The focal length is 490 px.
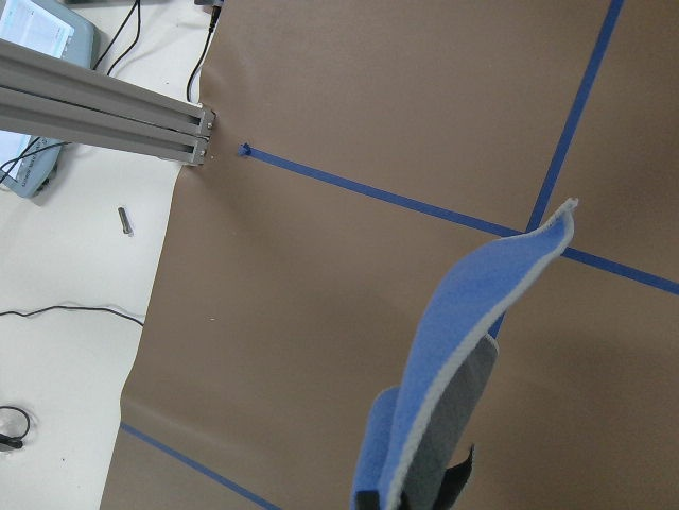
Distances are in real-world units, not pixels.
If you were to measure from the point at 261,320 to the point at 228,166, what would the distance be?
185 mm

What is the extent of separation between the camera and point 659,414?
450 mm

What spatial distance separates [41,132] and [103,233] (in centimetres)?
42.6

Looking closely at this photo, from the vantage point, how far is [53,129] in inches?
15.32

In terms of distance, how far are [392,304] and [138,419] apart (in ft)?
1.250

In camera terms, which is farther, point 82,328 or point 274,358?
point 82,328

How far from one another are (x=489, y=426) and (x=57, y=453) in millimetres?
745

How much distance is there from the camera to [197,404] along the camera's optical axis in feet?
2.019

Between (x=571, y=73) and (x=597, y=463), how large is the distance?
371 mm

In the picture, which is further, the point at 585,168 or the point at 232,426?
the point at 232,426

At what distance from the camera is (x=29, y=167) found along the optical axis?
773 millimetres

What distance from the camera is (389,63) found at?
20.02 inches

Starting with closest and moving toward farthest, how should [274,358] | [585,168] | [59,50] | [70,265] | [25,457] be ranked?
[585,168] → [274,358] → [59,50] → [70,265] → [25,457]

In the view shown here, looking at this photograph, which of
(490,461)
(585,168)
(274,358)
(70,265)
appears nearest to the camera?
(585,168)

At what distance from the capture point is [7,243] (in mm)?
850

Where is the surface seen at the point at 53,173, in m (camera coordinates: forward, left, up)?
(0.804, 0.472, 0.131)

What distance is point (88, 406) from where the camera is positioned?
0.813 meters

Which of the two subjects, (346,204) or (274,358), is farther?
(274,358)

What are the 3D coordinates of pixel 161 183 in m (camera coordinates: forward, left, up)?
(0.732, 0.267, 0.105)

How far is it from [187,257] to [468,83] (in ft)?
1.243

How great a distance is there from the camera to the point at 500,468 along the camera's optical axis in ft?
1.642

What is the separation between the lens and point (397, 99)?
0.509m

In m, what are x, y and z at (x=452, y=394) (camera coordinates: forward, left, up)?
(0.202, -0.046, -0.058)
